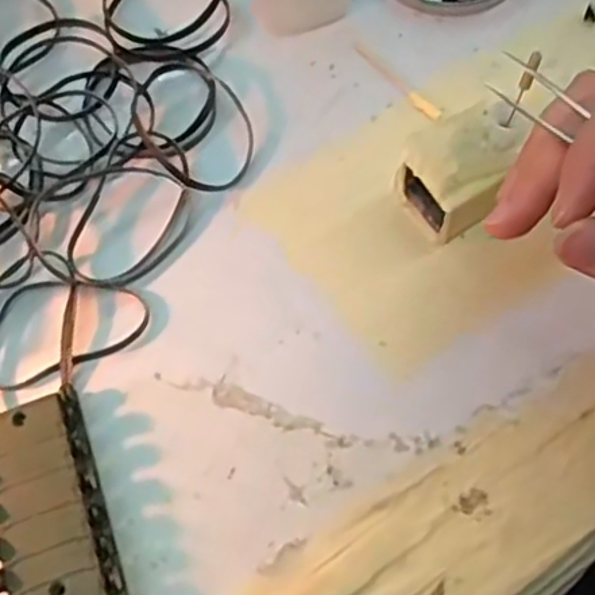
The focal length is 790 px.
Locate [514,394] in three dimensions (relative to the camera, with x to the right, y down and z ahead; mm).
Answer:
(87, 39, 317)

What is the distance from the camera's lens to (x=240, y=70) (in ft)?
1.257

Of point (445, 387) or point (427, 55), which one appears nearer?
point (445, 387)

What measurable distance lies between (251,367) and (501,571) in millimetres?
123

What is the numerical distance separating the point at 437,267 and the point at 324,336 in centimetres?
5.7

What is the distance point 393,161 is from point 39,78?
0.575 feet

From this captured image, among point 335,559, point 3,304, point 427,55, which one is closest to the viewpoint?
point 335,559

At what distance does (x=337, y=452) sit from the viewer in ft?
1.027

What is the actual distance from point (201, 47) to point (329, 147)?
0.288 feet

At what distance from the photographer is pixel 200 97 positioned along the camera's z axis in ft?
1.238

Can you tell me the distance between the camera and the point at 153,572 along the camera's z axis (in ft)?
0.990

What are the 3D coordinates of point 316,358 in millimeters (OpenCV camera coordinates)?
(8, 25, 327)

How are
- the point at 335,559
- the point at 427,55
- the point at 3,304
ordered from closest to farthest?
the point at 335,559 → the point at 3,304 → the point at 427,55

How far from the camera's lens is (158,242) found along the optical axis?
349 millimetres

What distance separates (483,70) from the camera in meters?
0.375

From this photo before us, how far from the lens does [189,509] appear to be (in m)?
0.308

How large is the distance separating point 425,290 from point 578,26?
15.9 cm

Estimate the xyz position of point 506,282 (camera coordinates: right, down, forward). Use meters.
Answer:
(0.089, -0.007, 0.333)

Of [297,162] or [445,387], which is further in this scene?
[297,162]

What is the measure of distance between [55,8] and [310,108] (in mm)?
144

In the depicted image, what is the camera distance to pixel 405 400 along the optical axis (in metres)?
0.319

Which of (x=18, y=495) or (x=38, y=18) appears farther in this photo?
(x=38, y=18)

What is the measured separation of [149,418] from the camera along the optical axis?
322mm
